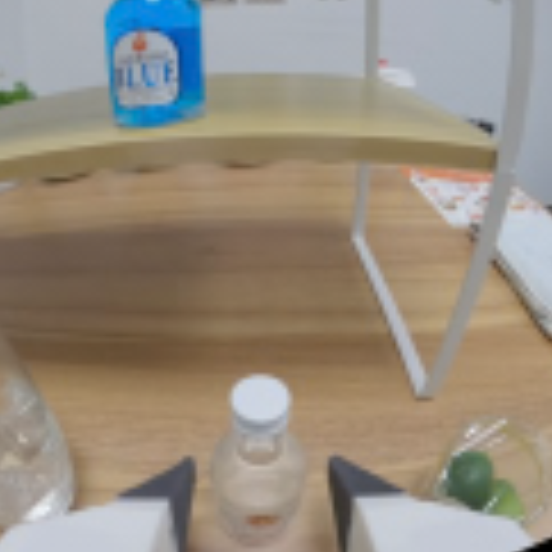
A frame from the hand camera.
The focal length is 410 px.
foreground pick, point column 504, row 371 vs point column 490, row 440: Point column 490, row 440
relative depth point column 353, row 335 wrt point column 517, row 102: 15.5 centimeters
distance from camera to point column 70, row 348: 25.7 centimeters
measured distance point column 504, row 371 to point column 34, row 549: 28.7 centimeters
farther target (point column 34, row 549, point column 6, row 380): Point column 6, row 380
